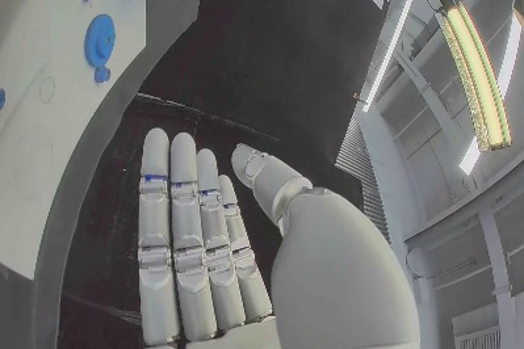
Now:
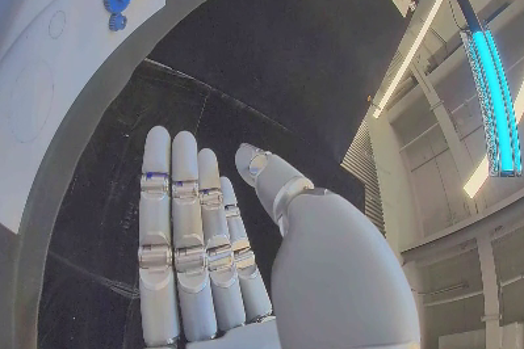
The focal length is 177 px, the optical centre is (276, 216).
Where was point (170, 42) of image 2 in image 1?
[156, 73]
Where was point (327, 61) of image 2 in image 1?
[310, 66]
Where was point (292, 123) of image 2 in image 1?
[282, 133]
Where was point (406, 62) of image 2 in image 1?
[390, 51]
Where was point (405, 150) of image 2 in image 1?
[398, 138]
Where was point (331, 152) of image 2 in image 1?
[324, 154]
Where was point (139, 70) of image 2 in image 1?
[131, 105]
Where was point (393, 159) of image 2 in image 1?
[387, 149]
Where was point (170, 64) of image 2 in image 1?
[159, 95]
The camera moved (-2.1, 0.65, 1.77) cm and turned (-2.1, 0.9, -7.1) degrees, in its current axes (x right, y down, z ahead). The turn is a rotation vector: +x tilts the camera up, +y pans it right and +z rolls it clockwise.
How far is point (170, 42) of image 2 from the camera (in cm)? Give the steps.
Same point in image 1: (156, 73)
Lens distortion: too large to triangulate
Depth by eye ≈ 63.4 cm
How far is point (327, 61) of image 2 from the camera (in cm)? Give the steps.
Same point in image 1: (310, 66)
Lens distortion: too large to triangulate
Depth by eye ≈ 79.8 cm
